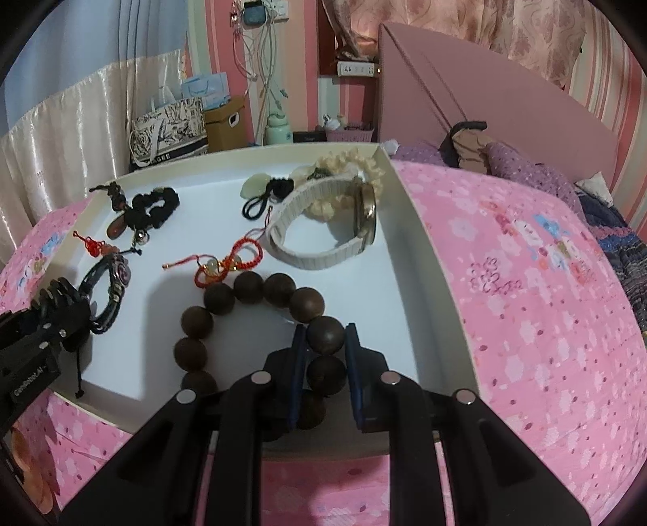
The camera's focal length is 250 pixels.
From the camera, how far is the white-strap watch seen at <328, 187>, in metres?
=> 0.174 m
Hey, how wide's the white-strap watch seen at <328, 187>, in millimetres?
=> 70 mm
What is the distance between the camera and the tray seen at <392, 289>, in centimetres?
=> 15.5 cm
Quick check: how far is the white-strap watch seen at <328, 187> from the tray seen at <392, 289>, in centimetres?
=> 8.4 cm
